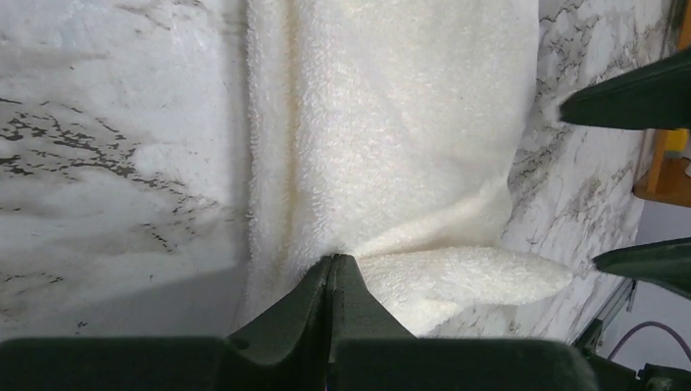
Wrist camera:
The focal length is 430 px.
the surface at (272,98) depth from viewpoint: 12.1 cm.
the surface at (634,122) depth from viewpoint: 19.6 cm.
the surface at (191,312) depth from viewpoint: 12.3 cm.
the surface at (475,48) depth from viewpoint: 17.7 cm.
